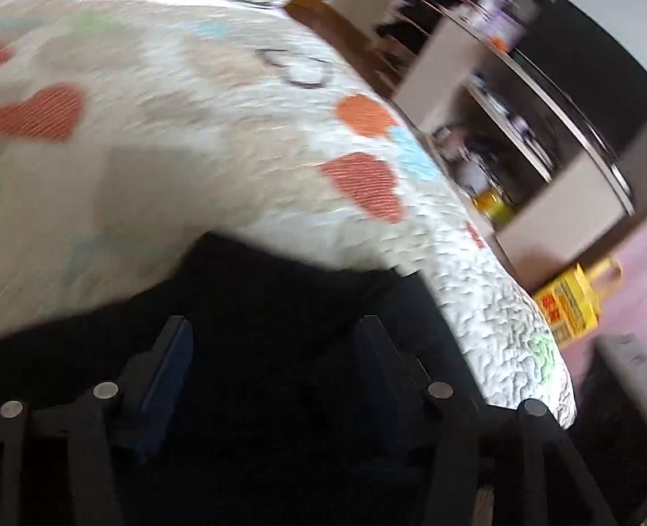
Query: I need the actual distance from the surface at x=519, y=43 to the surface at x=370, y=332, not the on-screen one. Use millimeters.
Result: Around 1967 millimeters, point to point.
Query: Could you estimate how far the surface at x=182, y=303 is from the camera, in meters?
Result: The depth is 0.163 meters.
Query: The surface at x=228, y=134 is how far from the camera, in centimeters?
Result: That's 27.4 centimeters.
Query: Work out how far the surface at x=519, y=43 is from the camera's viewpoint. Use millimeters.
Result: I'd say 1323 millimeters.
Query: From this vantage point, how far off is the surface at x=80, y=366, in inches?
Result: Roughly 4.3 inches from the viewpoint.
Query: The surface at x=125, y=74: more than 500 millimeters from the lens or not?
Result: no
